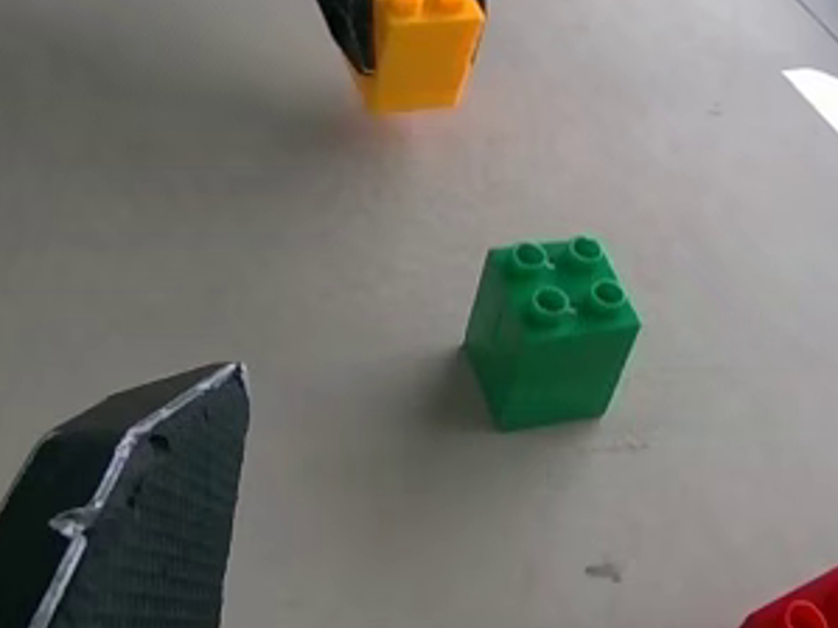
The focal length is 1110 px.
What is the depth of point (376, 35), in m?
0.311
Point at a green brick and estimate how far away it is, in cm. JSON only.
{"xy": [553, 321], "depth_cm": 25.0}
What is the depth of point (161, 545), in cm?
7.9
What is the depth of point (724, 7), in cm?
42.7
